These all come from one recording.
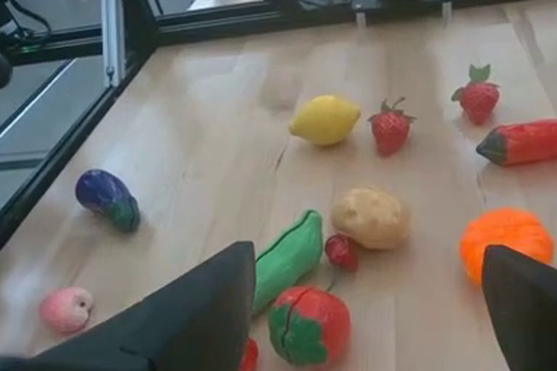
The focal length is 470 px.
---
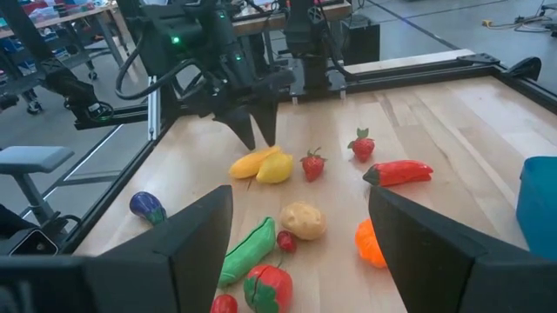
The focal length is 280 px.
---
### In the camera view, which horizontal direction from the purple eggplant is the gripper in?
right

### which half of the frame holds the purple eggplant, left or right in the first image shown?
left

